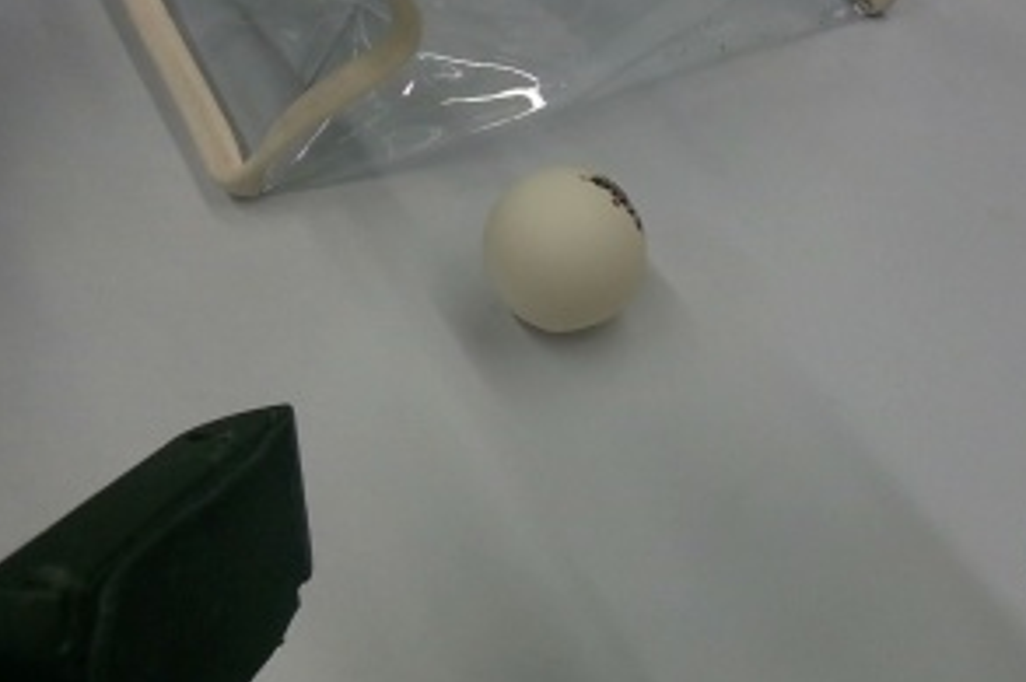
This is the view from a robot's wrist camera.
1. How far should the jaws open to grab the ball at pixel column 565, row 246? Answer in centimeters. Number only.
3.8
